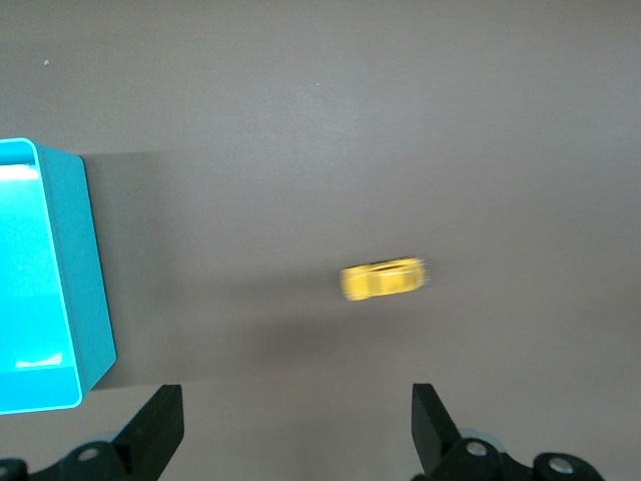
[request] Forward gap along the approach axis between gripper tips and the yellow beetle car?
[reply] Approx. 363 mm
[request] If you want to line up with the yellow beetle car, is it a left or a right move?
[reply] Right
